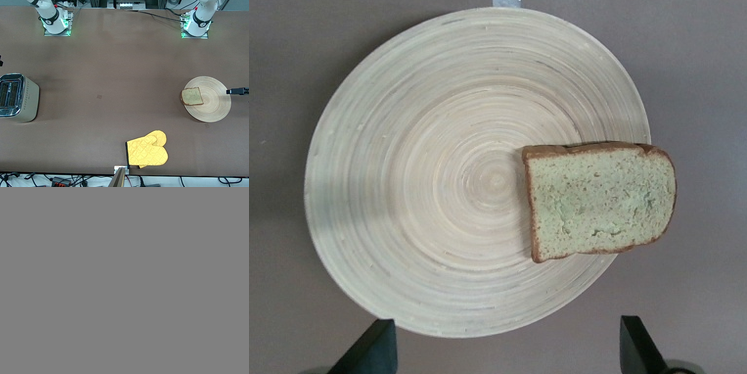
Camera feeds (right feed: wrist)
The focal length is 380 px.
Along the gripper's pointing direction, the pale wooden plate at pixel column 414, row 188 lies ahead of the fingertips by 16.5cm.
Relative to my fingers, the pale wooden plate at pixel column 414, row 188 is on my left.
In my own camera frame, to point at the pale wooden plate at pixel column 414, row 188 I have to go up.
